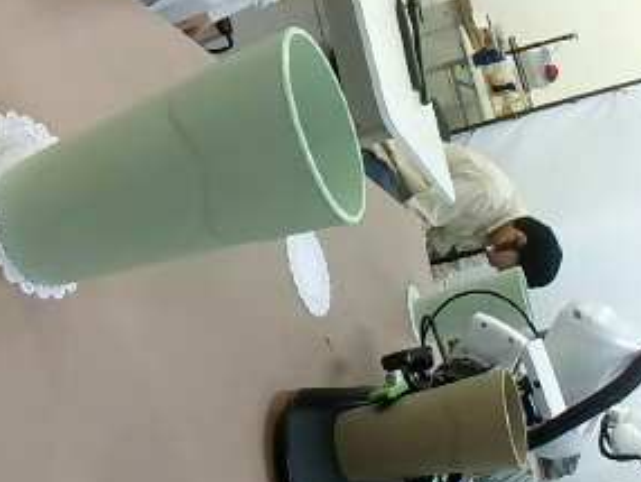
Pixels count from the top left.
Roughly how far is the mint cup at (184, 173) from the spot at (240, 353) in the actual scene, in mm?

Looks like 278 mm.

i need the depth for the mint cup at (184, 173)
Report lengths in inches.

Maybe 12.7 in.

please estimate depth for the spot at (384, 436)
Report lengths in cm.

The camera is 67.5 cm from the spot at (384, 436).

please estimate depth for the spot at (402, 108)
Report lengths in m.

That's 1.546 m.

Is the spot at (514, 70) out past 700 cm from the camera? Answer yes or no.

No.

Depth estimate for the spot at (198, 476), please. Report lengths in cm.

Somewhere near 47.4 cm.

